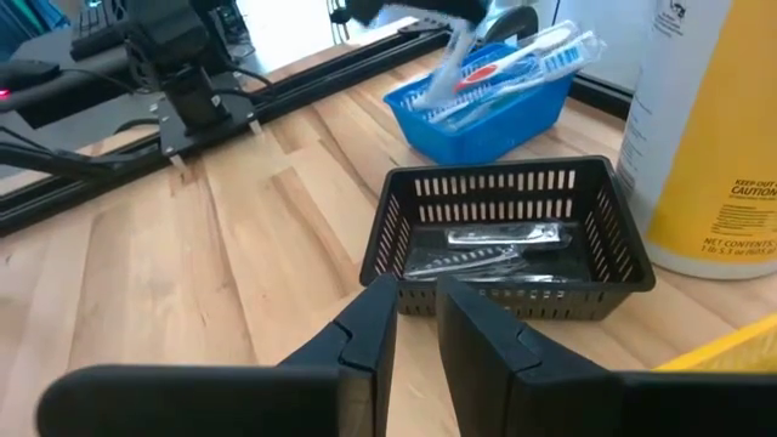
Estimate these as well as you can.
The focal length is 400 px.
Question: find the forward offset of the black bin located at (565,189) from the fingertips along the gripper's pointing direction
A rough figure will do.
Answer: 18 centimetres.

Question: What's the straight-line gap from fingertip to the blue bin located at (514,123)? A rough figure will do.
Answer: 30 centimetres.

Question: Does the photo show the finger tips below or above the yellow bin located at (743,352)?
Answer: Above.

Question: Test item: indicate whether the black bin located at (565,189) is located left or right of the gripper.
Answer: Right.

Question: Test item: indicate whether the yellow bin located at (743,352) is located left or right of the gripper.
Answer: Right.

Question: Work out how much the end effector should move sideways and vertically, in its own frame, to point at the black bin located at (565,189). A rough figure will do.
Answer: 12 centimetres right; 2 centimetres down.

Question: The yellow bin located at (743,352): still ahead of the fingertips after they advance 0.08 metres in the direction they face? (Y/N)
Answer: N.

